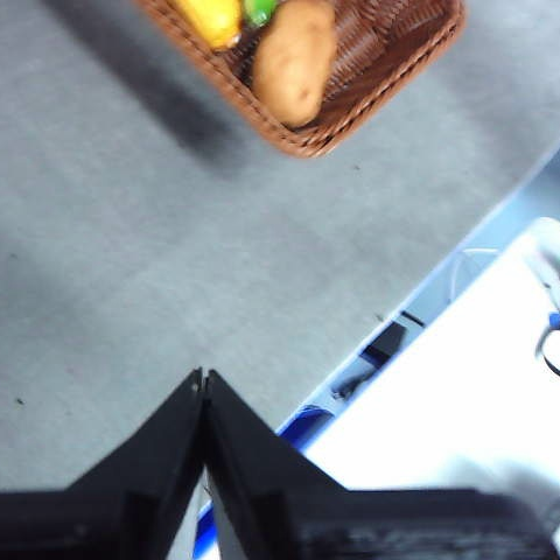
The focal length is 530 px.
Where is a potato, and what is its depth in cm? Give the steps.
Location: (294, 55)
Endpoints: (256, 49), (329, 70)
Apparent size = sqrt((329 - 256)^2 + (70 - 49)^2) = 76 px
Physical size ≈ 6.5 cm
Distance = focal length * physical size / apparent size = 530 * 6.5 / 76 = 45.3 cm
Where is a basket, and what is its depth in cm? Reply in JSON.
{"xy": [390, 40], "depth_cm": 53.6}
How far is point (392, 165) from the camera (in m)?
0.557
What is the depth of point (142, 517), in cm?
6.5
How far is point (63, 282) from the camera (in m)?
0.449
